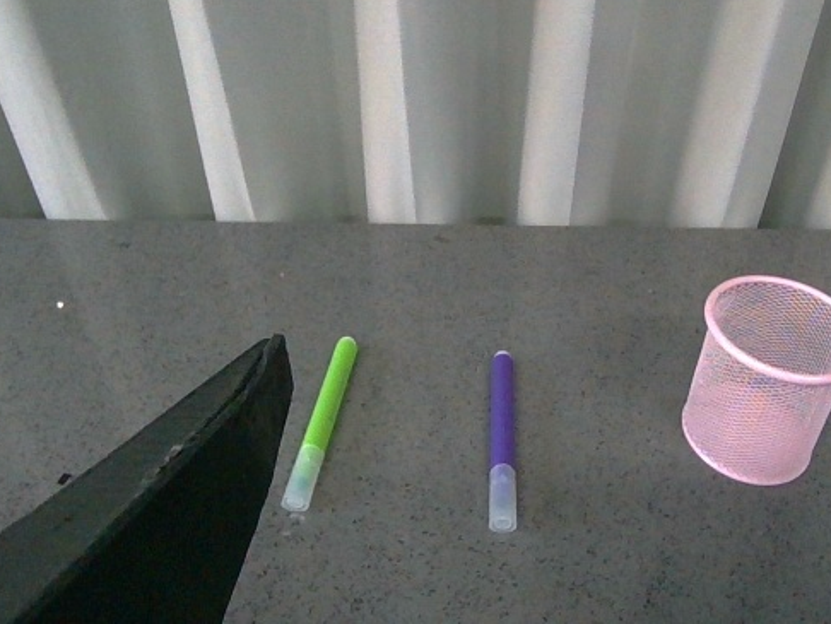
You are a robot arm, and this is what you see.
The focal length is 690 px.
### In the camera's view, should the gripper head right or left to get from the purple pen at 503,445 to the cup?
Right

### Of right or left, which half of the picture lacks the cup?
Left

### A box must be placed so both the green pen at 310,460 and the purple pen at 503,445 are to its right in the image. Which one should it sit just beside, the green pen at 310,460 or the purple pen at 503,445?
The green pen

